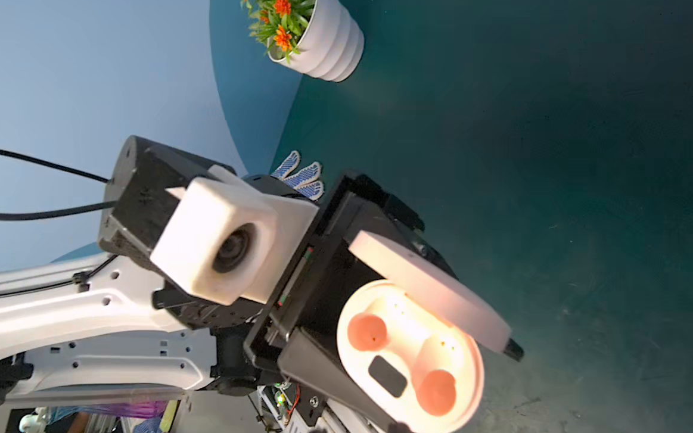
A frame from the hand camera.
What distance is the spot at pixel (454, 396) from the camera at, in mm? 133
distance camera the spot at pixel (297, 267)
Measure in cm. 18.9
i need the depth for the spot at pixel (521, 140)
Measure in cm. 41.9
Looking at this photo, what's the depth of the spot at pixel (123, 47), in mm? 652
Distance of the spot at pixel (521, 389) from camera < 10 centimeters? no
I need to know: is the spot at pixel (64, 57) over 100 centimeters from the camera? no
